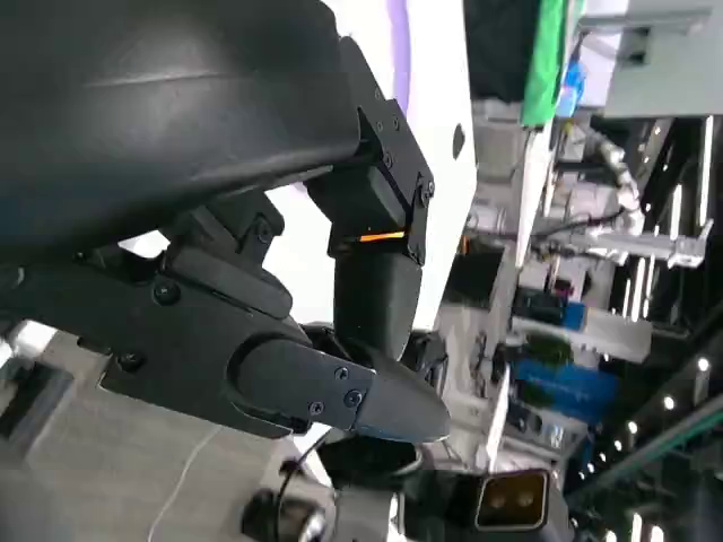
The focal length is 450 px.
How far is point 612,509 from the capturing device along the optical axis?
14.040 feet

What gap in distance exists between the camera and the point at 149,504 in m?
1.34

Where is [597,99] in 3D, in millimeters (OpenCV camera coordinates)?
(1054, -797, 2025)

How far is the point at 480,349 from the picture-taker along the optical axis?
426.7 centimetres

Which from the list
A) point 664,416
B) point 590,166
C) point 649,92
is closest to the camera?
point 649,92

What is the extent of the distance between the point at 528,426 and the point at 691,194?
293.3cm

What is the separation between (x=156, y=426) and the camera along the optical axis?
1308 millimetres

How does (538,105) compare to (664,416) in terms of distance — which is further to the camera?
(664,416)

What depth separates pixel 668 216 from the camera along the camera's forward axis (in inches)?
179.37

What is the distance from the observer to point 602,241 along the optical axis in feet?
7.39

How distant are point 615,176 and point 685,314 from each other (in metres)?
3.12

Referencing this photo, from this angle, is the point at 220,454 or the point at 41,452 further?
the point at 220,454

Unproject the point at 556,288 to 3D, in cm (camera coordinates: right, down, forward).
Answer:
(211.8, 17.9, 498.3)

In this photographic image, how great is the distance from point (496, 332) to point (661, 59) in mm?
3283

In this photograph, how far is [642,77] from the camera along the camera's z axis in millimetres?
1245

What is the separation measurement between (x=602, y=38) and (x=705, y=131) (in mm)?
3911

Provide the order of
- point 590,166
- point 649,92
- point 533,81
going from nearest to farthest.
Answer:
point 533,81 → point 649,92 → point 590,166

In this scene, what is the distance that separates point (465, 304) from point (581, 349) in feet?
8.95

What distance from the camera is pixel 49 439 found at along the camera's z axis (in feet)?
3.35

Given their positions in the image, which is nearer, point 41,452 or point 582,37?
point 41,452

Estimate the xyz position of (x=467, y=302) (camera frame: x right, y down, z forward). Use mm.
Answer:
(613, 182, 2750)

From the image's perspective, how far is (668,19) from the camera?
124.8cm

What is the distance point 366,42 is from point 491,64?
67.0 cm
